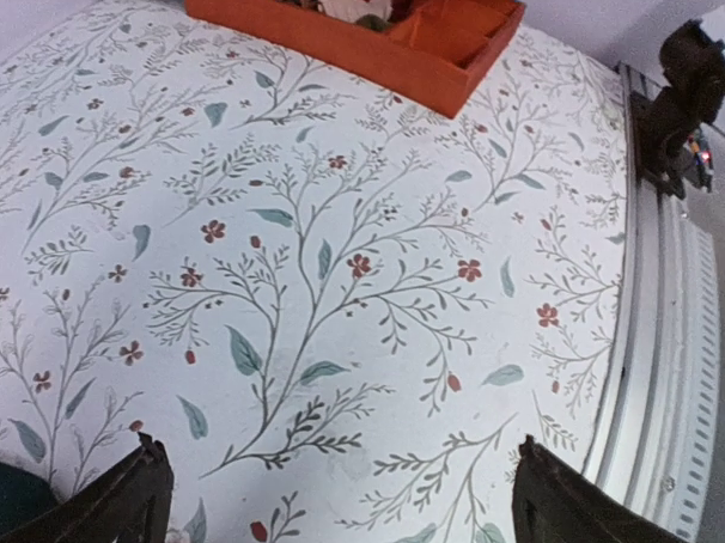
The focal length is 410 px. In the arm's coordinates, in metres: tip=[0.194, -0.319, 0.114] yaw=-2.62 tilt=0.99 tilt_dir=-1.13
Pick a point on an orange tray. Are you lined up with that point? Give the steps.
Orange tray: pixel (431, 58)
Going straight down, the gripper lands at: (314, 478)
Error right in the picture ~ 0.085 m
Error up in the picture ~ 0.300 m
Picture right, in the arm's axes = (cos(yaw), sin(yaw)) = (cos(-2.62), sin(-2.62)) = (-0.867, -0.498)
Picture up, in the arm's axes = (-sin(yaw), cos(yaw)) = (0.498, -0.867)
Move = error right * picture right + error up * picture up = 0.085 * (-0.867, -0.498) + 0.300 * (0.498, -0.867) = (0.076, -0.302) m
Target = tip + move = (0.194, -0.319) + (0.076, -0.302) = (0.270, -0.621) m
Distance to move = sqrt(0.076**2 + (-0.302)**2) = 0.311 m
Lined up (within 0.02 m)? 0.311 >= 0.02, so no
